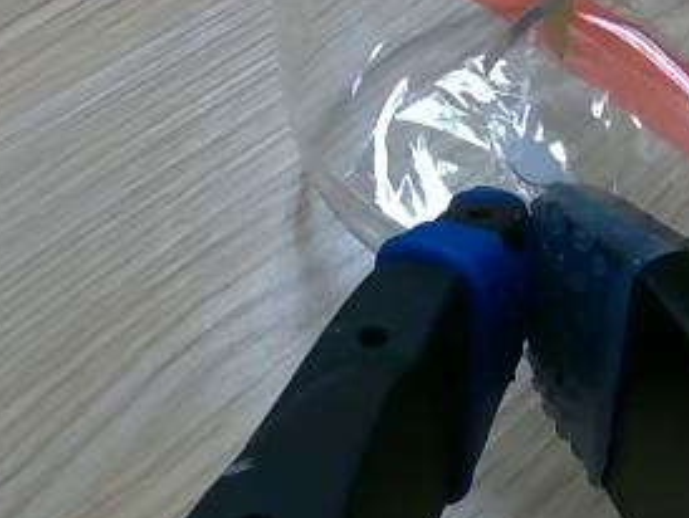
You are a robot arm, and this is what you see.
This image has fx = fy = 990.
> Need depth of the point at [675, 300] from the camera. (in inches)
That's 3.6 inches.
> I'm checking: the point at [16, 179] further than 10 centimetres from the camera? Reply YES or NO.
YES
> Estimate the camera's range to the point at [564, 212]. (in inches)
About 4.5 inches.
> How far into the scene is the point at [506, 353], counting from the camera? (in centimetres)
Around 11.8 centimetres.
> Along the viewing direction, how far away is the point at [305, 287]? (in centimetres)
Looks like 17.9 centimetres.
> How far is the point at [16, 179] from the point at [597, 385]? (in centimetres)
13.3 centimetres
